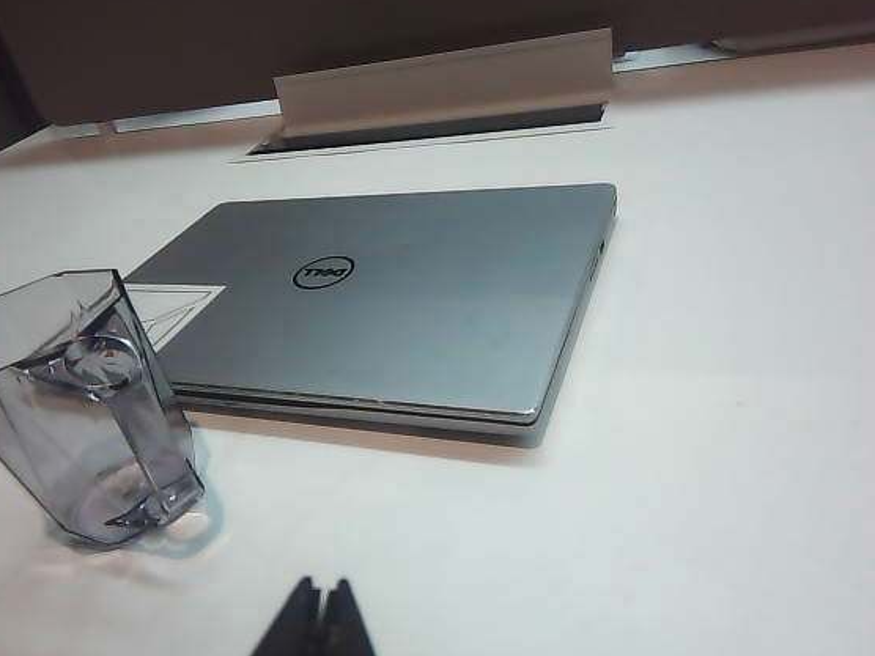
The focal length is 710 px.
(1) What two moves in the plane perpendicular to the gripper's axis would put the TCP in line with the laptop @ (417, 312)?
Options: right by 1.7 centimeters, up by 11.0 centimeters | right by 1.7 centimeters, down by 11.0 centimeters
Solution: right by 1.7 centimeters, down by 11.0 centimeters
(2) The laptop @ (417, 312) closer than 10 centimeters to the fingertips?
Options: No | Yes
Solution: No
